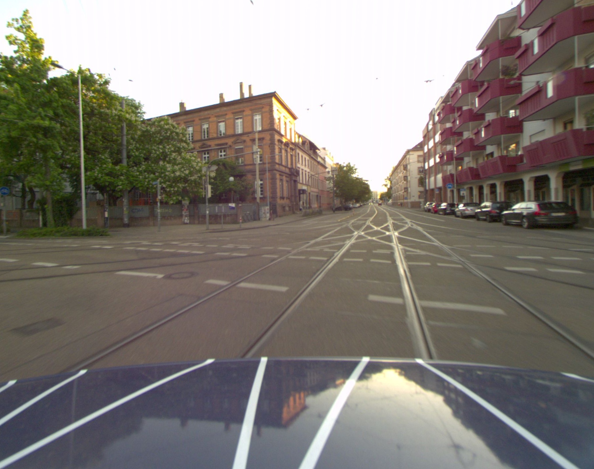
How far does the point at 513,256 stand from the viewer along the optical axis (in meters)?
9.46

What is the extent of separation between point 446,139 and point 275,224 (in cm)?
2689

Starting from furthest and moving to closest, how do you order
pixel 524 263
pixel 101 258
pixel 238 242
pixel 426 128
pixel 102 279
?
pixel 426 128 → pixel 238 242 → pixel 101 258 → pixel 524 263 → pixel 102 279

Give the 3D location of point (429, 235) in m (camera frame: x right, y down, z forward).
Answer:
(6.18, -0.01, 15.26)

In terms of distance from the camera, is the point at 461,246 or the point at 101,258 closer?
the point at 101,258

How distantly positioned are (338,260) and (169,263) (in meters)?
5.09

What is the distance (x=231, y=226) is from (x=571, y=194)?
2571cm

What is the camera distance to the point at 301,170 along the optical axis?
50.5 metres

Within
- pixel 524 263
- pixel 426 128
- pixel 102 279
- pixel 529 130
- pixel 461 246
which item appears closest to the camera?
pixel 102 279

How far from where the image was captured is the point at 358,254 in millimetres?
10264

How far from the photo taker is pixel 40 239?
16.6m

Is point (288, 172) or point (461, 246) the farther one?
point (288, 172)

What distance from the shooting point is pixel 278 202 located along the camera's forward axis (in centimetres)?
3759

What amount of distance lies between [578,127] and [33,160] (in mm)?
30790

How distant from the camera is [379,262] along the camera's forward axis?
29.1ft

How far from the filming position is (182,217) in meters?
24.5

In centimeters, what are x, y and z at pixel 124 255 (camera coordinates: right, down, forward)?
(-625, 75, 1031)

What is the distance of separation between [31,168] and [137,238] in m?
9.32

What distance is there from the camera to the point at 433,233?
1605 centimetres

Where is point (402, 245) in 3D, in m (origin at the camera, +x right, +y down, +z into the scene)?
(3.92, 0.37, 12.15)

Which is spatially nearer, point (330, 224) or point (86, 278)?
point (86, 278)

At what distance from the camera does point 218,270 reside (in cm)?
776

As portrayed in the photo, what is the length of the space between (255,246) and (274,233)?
5.77 metres
